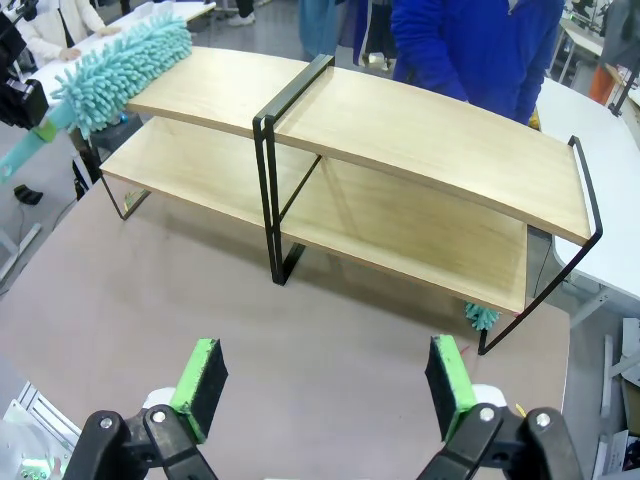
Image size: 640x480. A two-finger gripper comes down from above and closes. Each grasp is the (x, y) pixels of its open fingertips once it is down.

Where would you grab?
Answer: [[279, 83], [324, 94]]

